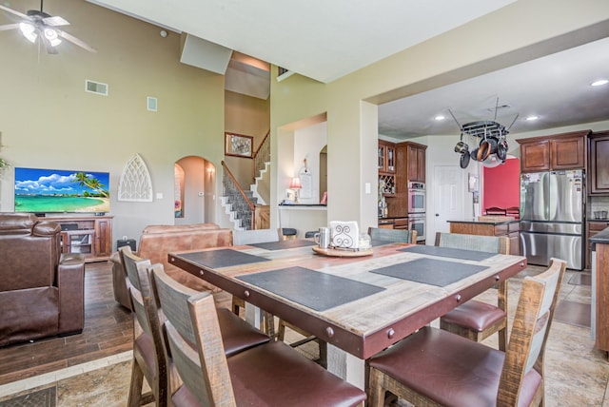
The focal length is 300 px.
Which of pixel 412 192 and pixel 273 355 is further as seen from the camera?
pixel 412 192

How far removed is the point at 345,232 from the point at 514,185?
30.9 ft

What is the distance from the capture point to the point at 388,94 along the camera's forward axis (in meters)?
3.54

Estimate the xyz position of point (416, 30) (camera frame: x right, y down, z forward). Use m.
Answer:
(1.08, -1.67, 2.89)

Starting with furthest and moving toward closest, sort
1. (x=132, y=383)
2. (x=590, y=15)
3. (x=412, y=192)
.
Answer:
(x=412, y=192) → (x=590, y=15) → (x=132, y=383)

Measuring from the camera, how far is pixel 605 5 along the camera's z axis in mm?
2084

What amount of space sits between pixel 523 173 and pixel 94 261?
8497mm

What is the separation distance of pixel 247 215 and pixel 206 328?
21.7 feet

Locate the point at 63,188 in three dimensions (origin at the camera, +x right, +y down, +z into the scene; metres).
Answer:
(-4.68, -0.29, 5.82)

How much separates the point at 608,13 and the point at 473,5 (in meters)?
0.89

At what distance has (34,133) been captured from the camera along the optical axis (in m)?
5.68

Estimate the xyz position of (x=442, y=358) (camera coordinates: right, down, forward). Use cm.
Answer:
(53, 60, 115)

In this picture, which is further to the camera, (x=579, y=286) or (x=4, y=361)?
(x=579, y=286)

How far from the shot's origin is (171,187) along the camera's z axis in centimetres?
715

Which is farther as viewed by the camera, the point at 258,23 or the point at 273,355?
the point at 258,23

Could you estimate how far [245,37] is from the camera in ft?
10.2

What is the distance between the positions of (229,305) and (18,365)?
169 centimetres

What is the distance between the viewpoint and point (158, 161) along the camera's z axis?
7.00 m

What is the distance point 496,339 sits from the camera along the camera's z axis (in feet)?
8.24

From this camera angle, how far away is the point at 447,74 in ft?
9.73

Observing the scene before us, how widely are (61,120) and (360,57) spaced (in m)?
5.97

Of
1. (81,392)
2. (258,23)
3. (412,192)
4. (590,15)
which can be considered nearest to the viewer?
(81,392)

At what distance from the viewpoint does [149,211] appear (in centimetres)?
688
